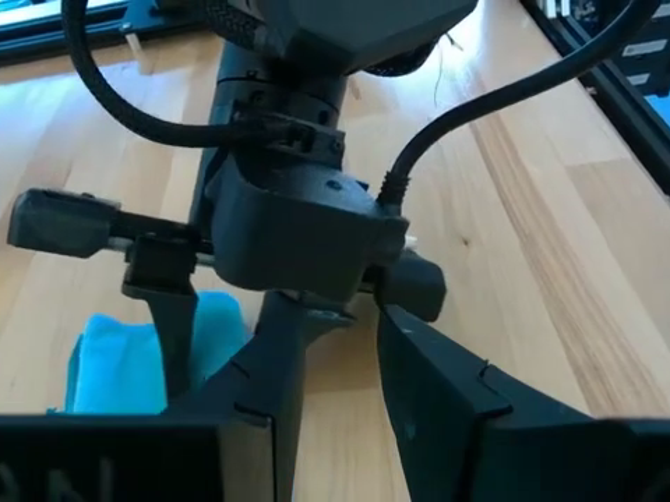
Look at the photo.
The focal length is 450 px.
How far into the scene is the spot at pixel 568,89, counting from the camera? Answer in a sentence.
The z-distance from the camera to the spot at pixel 568,89 is 36.3cm.
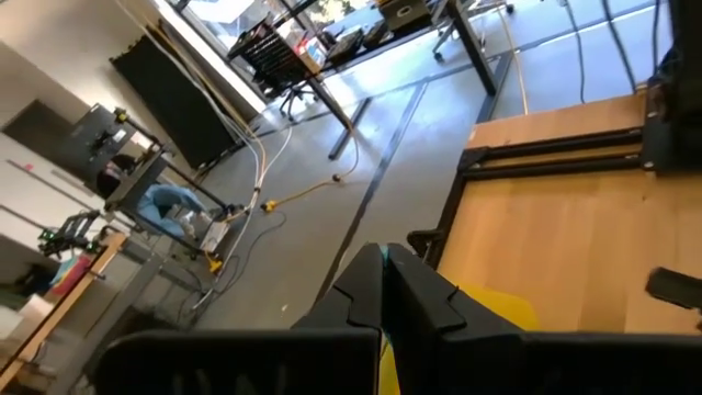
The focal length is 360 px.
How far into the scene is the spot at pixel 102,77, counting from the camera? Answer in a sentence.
The z-distance from the camera to the spot at pixel 102,77 is 433.3cm.
